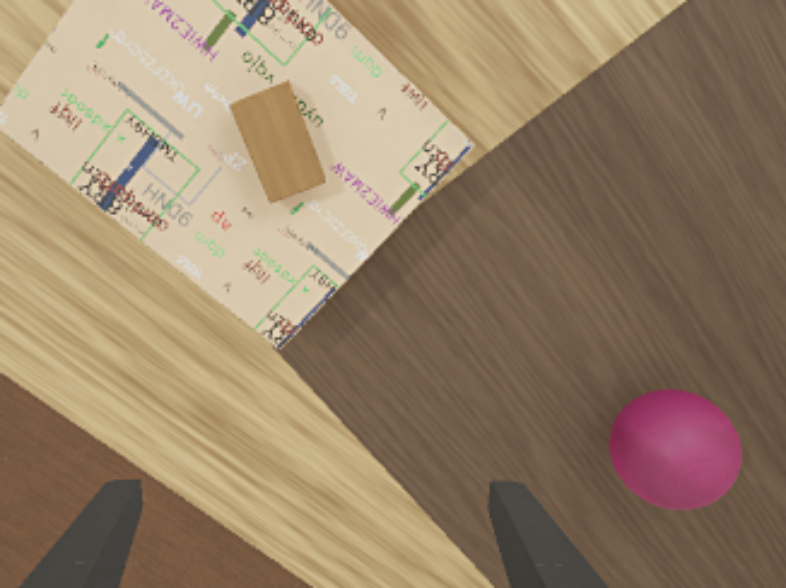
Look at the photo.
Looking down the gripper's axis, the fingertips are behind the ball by 230 millimeters.
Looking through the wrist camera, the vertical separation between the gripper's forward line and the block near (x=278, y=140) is 19 millimeters up.
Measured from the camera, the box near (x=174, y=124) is 318 millimeters away.
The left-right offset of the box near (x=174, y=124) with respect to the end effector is 65 millimeters left.
